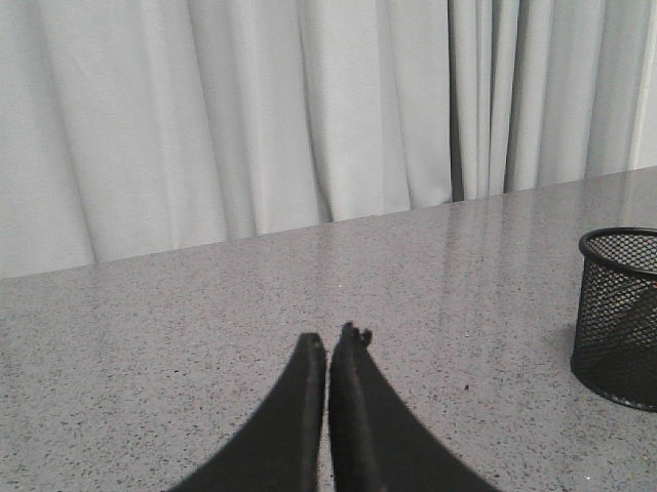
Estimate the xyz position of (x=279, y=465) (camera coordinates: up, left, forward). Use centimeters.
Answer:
(-3.1, 0.6, 6.5)

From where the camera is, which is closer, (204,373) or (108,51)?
(204,373)

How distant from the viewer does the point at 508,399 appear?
1.132 ft

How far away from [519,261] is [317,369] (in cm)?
52.0

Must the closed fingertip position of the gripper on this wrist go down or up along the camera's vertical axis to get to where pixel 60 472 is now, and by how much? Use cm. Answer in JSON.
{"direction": "down", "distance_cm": 11.0}

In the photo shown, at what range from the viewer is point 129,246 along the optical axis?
24.42 inches

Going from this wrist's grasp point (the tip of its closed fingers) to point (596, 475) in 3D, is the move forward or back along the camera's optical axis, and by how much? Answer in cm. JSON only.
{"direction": "forward", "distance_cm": 16.6}

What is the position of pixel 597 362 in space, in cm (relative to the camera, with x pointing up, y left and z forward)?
(-9.2, -18.0, 34.3)

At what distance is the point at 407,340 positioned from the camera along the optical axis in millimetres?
418

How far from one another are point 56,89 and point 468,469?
60.3 cm

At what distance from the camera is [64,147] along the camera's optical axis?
55.9cm

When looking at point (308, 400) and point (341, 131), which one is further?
point (341, 131)

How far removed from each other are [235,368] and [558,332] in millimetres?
266

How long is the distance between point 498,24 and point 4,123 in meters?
0.643

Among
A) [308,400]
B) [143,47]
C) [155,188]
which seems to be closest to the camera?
[308,400]

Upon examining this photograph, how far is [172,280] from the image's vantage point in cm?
54.2

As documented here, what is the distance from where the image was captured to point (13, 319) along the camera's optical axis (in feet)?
1.554

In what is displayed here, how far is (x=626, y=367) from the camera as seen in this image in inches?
12.83

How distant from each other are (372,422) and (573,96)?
0.922m

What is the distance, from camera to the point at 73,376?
0.386 m

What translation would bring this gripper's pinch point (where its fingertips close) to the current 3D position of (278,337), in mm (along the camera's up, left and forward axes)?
(-62, 42, 313)

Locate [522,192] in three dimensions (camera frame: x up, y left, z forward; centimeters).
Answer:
(5.5, -31.7, 83.6)

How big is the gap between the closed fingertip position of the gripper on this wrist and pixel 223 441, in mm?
232

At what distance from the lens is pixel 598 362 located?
1.123 feet

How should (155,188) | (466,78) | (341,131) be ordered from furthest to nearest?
(466,78), (341,131), (155,188)

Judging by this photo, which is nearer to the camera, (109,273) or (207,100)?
(109,273)

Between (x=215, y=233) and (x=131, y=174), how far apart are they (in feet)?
0.401
